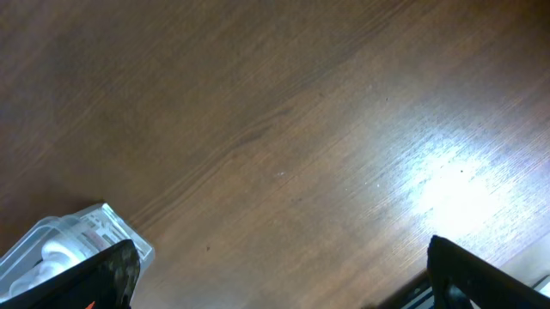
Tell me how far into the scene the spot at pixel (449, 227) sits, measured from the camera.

Roughly 39.8 centimetres.

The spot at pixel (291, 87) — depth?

Estimated at 37.0 centimetres.

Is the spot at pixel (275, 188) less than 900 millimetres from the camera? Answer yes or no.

Yes.

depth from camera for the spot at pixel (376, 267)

40.8 centimetres from the camera.

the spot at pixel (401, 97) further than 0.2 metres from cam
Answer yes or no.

Yes.

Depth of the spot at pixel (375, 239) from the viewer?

Roughly 40.2 centimetres from the viewpoint.

